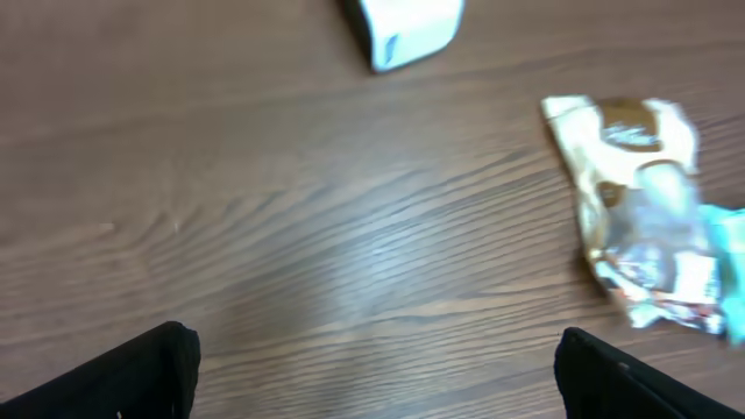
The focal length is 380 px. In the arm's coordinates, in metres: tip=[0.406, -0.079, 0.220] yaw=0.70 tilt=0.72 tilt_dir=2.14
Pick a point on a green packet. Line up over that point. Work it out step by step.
Green packet: pixel (725, 220)
Going straight down, the gripper lands at: (341, 318)
Offset right in the picture ≈ 0.343 m
Offset up in the picture ≈ 0.088 m
Picture right, in the arm's axes = (cos(yaw), sin(yaw)) = (cos(0.70), sin(0.70)) = (0.765, 0.644)
Picture up, in the arm's axes = (-sin(yaw), cos(yaw)) = (-0.644, 0.765)
Move = offset right × picture right + offset up × picture up = 0.343 × (0.765, 0.644) + 0.088 × (-0.644, 0.765) = (0.206, 0.288) m
New position = tip + move = (0.406, -0.079) + (0.206, 0.288) = (0.612, 0.209) m
Length of the move = √(0.206² + 0.288²) = 0.354 m
Lined up to begin with (within 0.02 m)? 0.354 ≥ 0.02, so no
